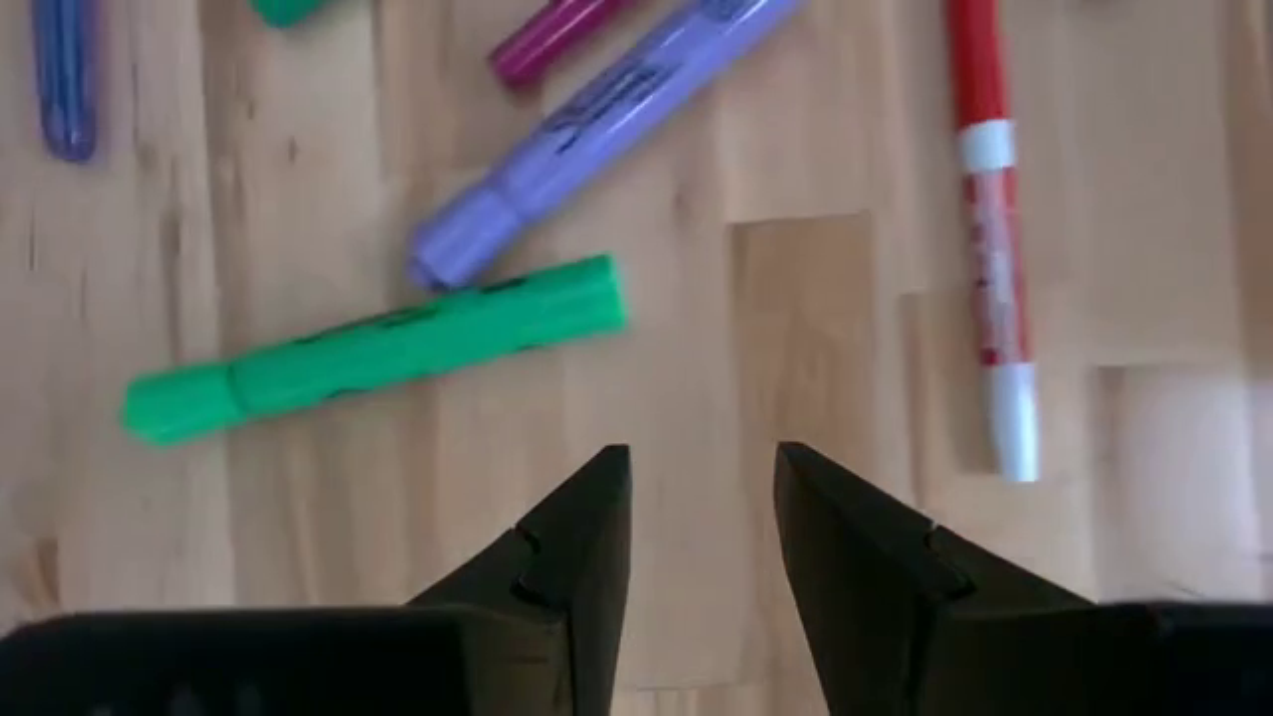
If the photo were rotated 90 degrees clockwise, which would be further right: the red marker seen at [542, 32] or the green marker seen at [553, 307]?
Answer:
the red marker
If the green marker seen at [553, 307] drifted to the right in the image and the red-and-white marker seen at [987, 142] didn't move, would the two get closer horizontally?
Answer:
yes
In a horizontally flipped copy of this photo, which side of the green marker seen at [553, 307] would the red-and-white marker seen at [987, 142] be on: right or left?
Answer:
left
